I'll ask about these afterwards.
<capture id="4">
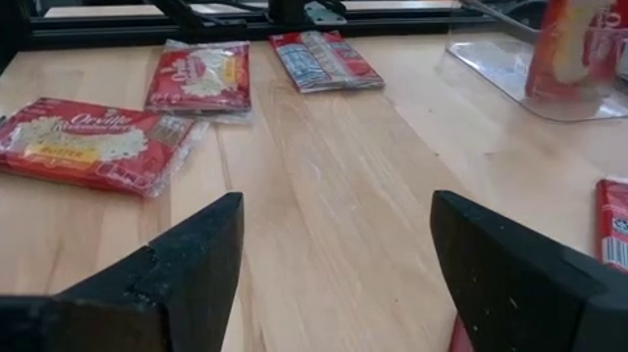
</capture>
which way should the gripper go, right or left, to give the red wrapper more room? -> right
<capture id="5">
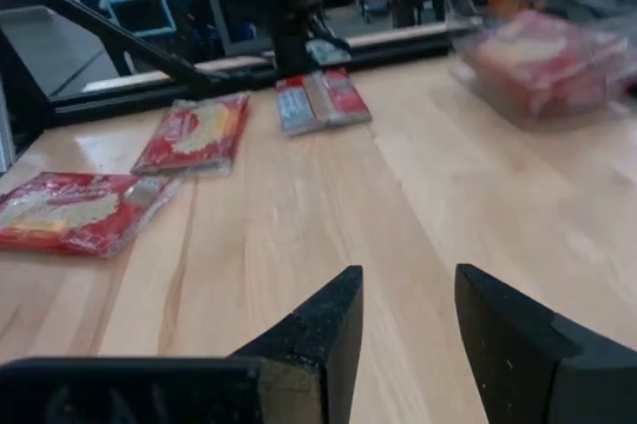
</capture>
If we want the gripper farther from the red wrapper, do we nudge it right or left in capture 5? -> left
